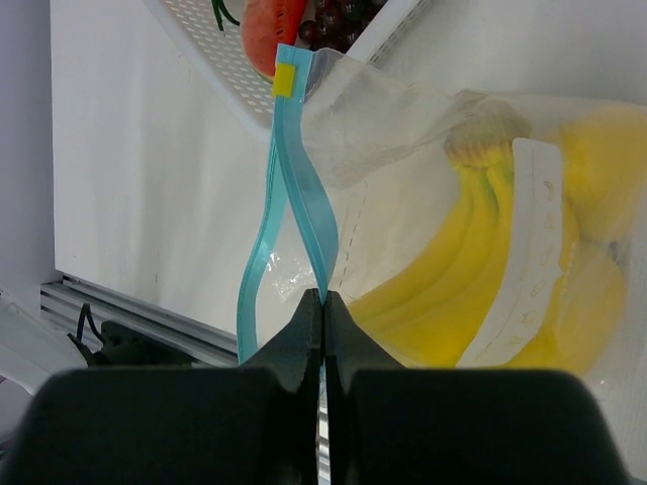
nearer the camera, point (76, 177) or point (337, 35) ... point (337, 35)
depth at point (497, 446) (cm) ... 3.0
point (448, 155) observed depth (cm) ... 33.7
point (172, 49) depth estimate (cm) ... 50.5
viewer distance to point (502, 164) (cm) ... 29.5
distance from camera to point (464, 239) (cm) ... 28.8
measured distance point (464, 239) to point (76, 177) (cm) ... 63.5
